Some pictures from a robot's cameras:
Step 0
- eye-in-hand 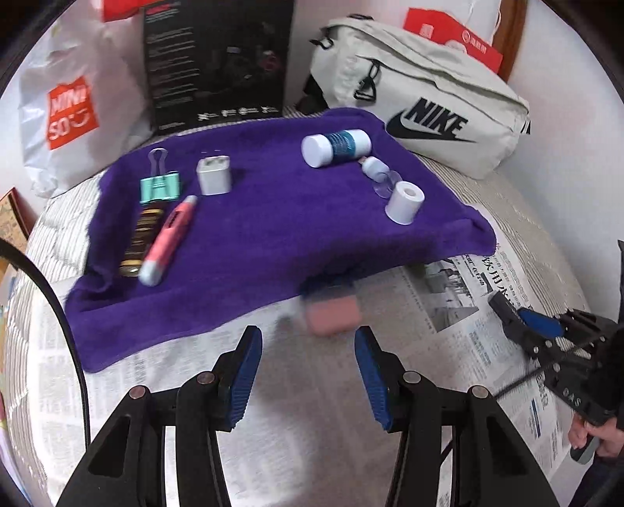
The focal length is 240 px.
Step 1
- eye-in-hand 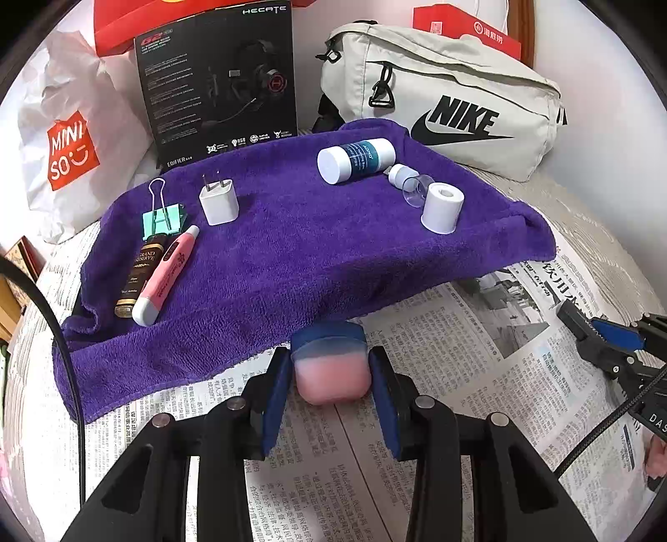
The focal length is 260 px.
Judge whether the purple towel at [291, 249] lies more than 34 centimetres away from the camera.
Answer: no
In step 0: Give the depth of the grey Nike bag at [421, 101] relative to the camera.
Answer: About 24.1 centimetres.
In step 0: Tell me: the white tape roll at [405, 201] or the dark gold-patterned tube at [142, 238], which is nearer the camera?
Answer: Pretty sure it's the dark gold-patterned tube.
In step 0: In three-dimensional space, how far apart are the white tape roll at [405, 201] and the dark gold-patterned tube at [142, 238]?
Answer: Around 22.6 centimetres.
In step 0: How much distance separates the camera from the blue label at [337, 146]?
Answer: The camera is 22.7 centimetres from the blue label at [337, 146].
